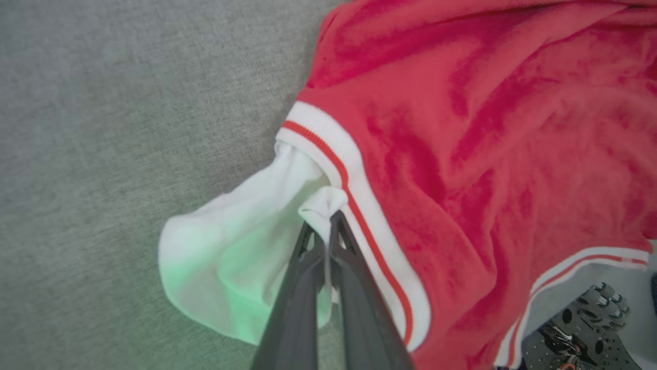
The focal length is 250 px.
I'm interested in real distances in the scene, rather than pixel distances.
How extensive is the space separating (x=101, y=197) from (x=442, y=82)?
6.82 inches

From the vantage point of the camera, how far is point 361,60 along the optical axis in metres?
0.131

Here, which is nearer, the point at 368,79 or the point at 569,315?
the point at 368,79

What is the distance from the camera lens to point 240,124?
0.387 ft

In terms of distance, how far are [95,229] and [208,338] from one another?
68 mm

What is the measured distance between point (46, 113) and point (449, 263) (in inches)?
7.81

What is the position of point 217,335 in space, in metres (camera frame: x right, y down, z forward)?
(-0.050, 0.072, 0.112)

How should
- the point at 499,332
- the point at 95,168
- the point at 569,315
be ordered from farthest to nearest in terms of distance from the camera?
the point at 569,315, the point at 499,332, the point at 95,168

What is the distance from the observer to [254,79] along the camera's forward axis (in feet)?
0.398

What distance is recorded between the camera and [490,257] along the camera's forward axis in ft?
0.442

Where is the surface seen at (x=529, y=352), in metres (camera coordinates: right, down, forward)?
(0.361, 0.311, 0.427)

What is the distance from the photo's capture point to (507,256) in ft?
0.459

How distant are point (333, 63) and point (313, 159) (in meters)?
0.053

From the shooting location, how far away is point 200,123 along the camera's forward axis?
0.115 meters

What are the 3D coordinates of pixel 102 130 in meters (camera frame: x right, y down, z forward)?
(-0.099, -0.021, 0.107)

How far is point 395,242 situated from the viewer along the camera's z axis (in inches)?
4.80

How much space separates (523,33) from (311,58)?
0.128m

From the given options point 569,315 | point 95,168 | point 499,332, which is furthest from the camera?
point 569,315

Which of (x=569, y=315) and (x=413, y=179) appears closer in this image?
(x=413, y=179)

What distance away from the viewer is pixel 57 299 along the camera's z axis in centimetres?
9.9

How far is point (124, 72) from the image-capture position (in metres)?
0.111

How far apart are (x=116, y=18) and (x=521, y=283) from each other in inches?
9.93

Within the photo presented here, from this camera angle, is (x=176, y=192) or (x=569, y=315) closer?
(x=176, y=192)
